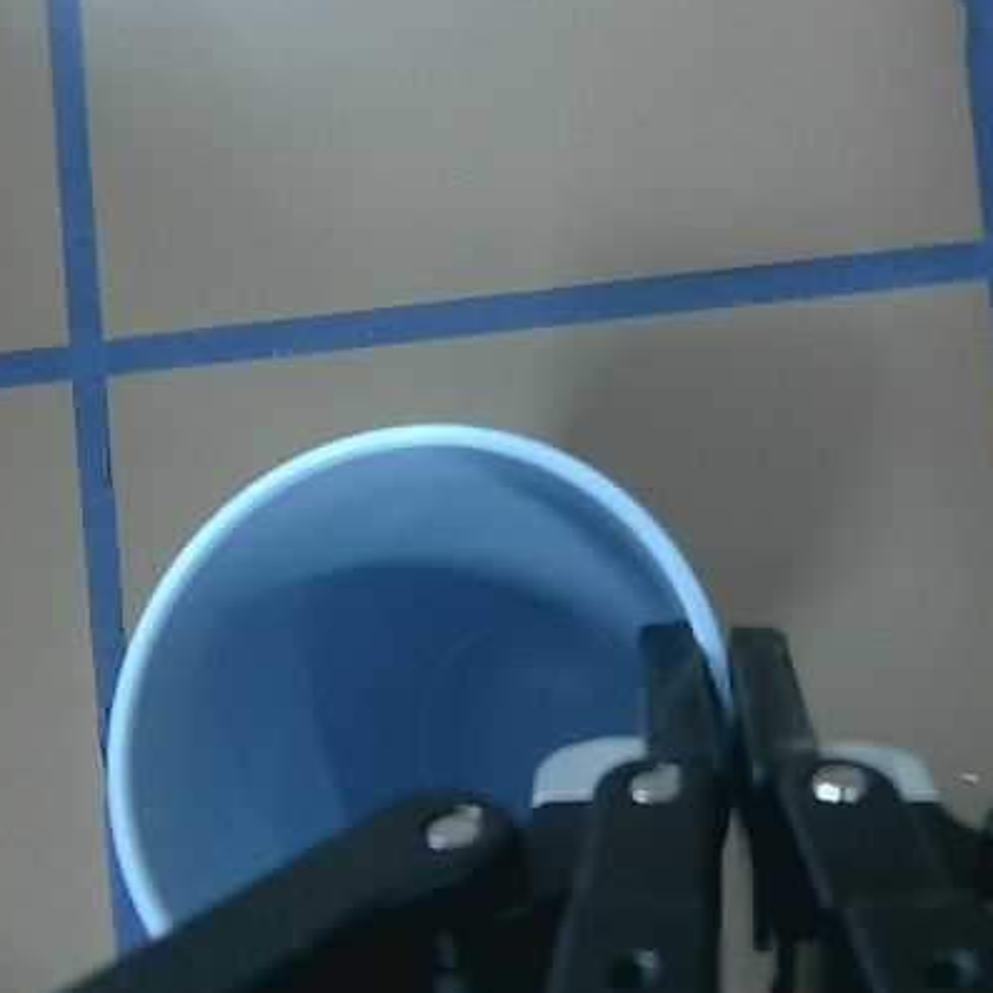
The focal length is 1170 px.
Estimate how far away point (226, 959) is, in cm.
9.0
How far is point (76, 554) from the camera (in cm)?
29.1
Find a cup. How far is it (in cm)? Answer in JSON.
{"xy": [401, 676], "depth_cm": 22.5}
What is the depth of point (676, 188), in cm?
27.4
